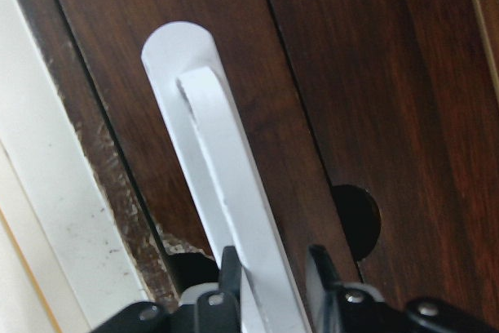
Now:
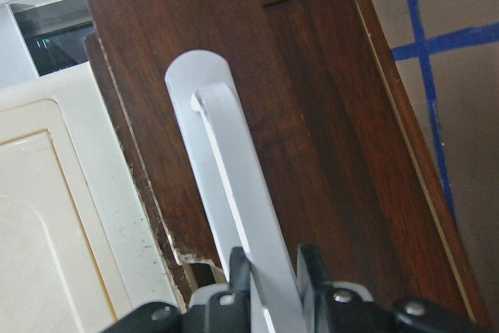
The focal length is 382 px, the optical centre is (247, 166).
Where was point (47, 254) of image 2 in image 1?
out of view
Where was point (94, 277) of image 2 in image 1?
[33, 299]
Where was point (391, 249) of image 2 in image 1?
[464, 242]
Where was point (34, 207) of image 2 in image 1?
out of view
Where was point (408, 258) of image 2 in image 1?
[486, 253]
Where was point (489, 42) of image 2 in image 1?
out of view
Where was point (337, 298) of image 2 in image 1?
on the gripper
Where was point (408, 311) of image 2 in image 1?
on the gripper
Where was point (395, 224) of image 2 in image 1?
[473, 207]
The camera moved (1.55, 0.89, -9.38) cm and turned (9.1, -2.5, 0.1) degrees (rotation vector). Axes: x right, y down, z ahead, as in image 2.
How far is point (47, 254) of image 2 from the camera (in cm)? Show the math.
Same point in image 1: out of view, so can't triangulate
Estimated depth ≈ 24.3 cm
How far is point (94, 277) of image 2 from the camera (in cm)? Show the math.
Same point in image 1: (33, 299)
Lens distortion: small
Corrected for the turn = (33, 299) rotated by (-9.1, 2.5, -0.1) degrees = (40, 368)
Disparity in y = 368 - 277 = 91 px
Pixels from centre = 368 - 166 = 202 px
Depth = (focal length × move down - pixels from centre × move ahead) / disparity = (382 × 0.89 - 202 × (-9.38)) / 91 = (339.98 - (-1894.76)) / 91 = 2234.74 / 91 = 24.6 cm
